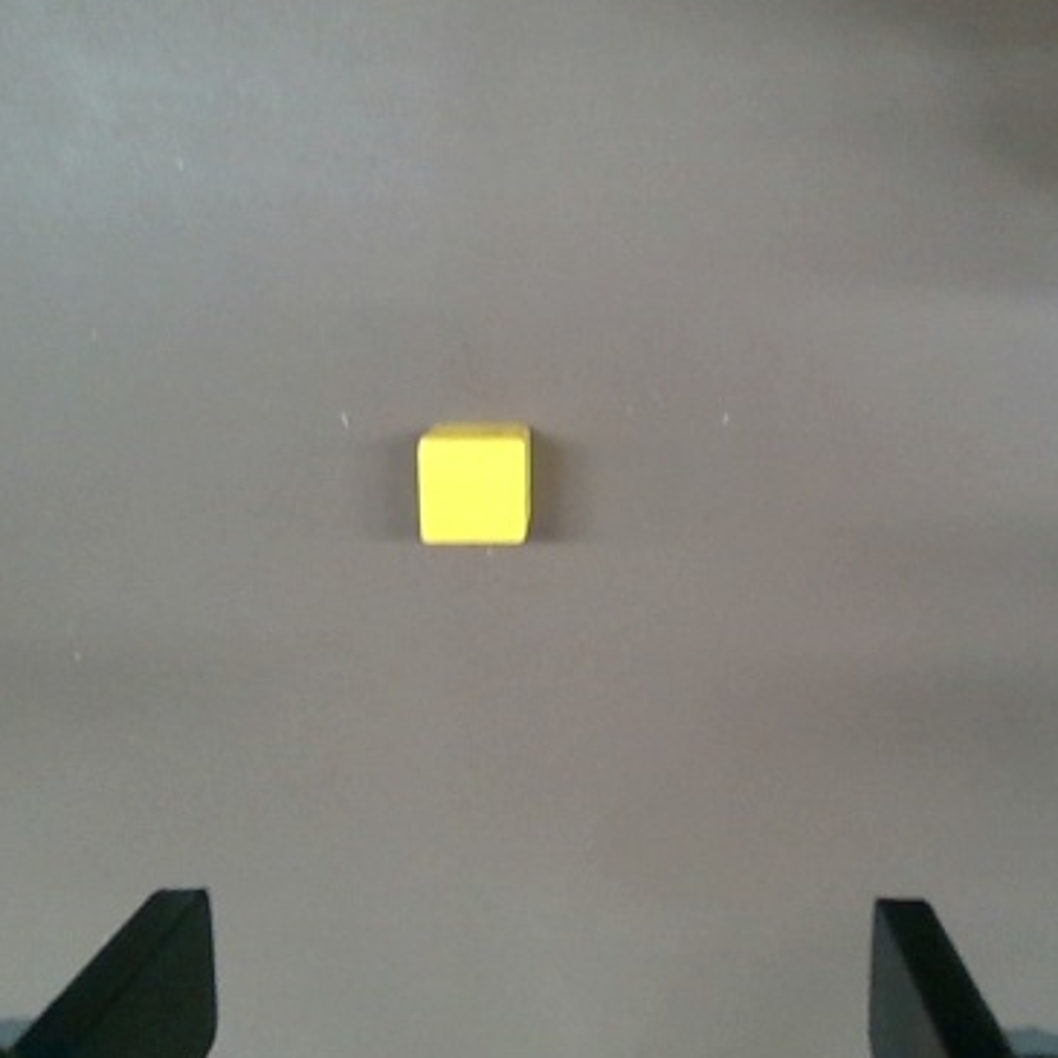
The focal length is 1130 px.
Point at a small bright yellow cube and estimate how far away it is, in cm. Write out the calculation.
Position in the image: (476, 468)
Opposite edges: (473, 427), (473, 543)
Size in the image = 543 - 427 = 116 px
Actual size ≈ 5.4 cm
Depth = focal length · actual size / size in the image = 1130 · 5.4 / 116 = 52.6 cm
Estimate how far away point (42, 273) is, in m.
0.549
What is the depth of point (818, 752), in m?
0.601
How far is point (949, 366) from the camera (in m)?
0.558
